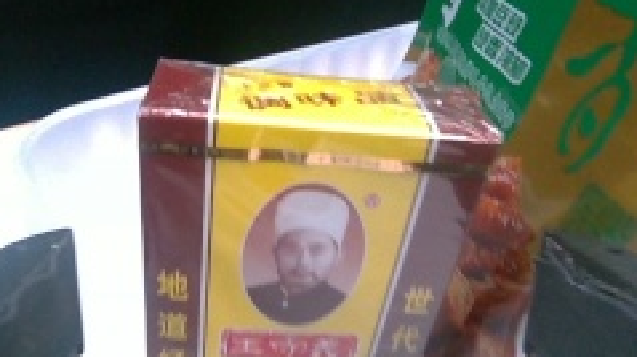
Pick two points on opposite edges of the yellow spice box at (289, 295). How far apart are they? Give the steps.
True span ~ 5.9 cm
Edge pixels: (144, 281), (441, 311)
Span in pixels = sqrt((441 - 144)**2 + (311 - 281)**2) = 299 px
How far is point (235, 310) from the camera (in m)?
0.115
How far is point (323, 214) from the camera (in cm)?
10.3
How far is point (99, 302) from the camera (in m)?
0.235
